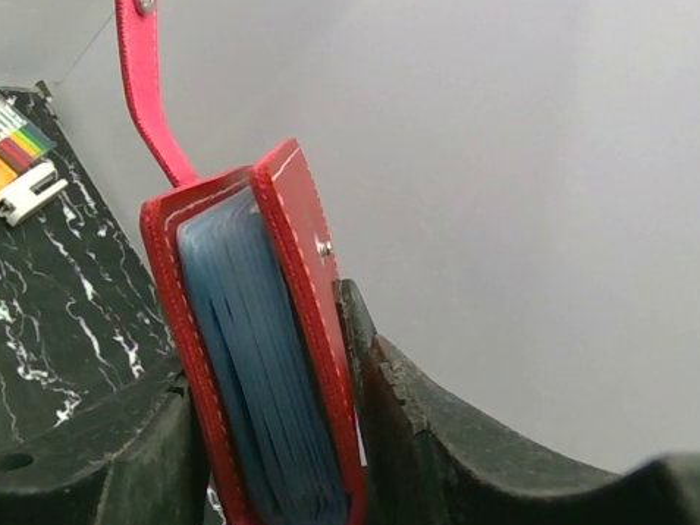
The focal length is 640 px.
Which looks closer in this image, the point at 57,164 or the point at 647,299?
the point at 647,299

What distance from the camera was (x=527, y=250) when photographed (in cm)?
69.3

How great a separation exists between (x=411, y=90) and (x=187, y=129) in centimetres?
30.3

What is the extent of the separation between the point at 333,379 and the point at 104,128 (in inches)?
34.13

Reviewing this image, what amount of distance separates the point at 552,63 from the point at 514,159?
0.330 ft

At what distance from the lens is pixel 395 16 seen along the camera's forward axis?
70.7 cm

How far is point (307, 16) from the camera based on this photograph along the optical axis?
2.434ft

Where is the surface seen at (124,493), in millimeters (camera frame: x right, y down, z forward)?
(-25, 25, 67)

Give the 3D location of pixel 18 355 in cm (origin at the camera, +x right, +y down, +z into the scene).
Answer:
(-32.9, 9.2, 60.1)

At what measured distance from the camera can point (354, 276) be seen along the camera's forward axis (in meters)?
0.767

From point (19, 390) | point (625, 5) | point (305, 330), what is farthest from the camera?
point (625, 5)

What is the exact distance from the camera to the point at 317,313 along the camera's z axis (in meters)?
0.108

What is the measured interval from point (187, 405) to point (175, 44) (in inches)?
31.44

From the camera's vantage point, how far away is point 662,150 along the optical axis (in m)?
0.636

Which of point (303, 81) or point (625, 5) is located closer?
point (625, 5)

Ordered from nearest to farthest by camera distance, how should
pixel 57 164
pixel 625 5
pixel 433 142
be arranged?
pixel 625 5
pixel 433 142
pixel 57 164

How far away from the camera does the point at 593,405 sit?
69.4 cm

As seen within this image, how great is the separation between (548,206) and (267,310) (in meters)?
0.614

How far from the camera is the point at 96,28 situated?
84.6 cm

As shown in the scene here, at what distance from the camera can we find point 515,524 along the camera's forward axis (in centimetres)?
4.6

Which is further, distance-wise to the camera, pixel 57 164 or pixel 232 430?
pixel 57 164

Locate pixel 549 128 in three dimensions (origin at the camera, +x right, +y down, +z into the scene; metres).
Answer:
(0.203, -0.137, 0.668)

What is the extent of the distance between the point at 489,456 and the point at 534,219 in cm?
63.8
